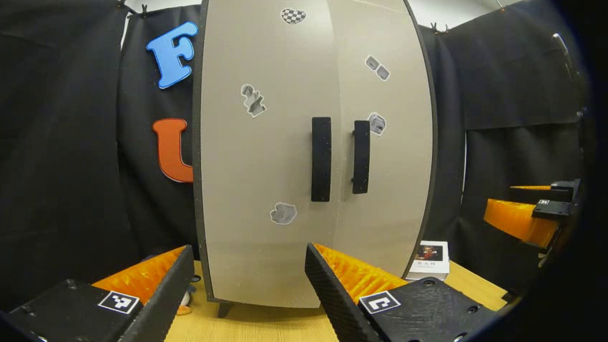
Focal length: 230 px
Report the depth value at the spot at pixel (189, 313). The spot at pixel (189, 313) sits 0.542 metres from the camera.
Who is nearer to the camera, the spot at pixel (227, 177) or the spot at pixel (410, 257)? Depth-wise, of the spot at pixel (227, 177) and the spot at pixel (410, 257), the nearer is the spot at pixel (227, 177).
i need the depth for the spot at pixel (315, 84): By my estimate, the spot at pixel (315, 84) is 0.390 metres from the camera.
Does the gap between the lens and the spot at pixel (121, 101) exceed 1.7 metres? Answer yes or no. no
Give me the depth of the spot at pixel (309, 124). From the lens, the spot at pixel (309, 124) is about 0.400 metres away.
